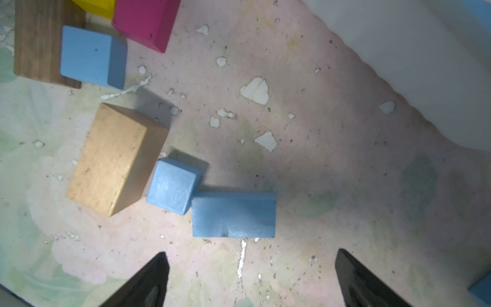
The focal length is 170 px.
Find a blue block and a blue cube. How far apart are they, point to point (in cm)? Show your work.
Blue block: at (92, 52), depth: about 11.1 cm
Blue cube: at (176, 177), depth: about 12.1 cm
Difference in the image plane: about 9.1 cm
Depth difference = 12.1 - 11.1 = 1.0 cm
Total distance = sqrt(difference in the image plane^2 + depth difference^2) = sqrt(9.1^2 + 1.0^2) = 9.2 cm
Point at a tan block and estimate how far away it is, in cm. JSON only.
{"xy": [125, 141], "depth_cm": 10.5}
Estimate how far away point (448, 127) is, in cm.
13.0
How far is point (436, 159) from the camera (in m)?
0.137
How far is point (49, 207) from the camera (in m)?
0.138
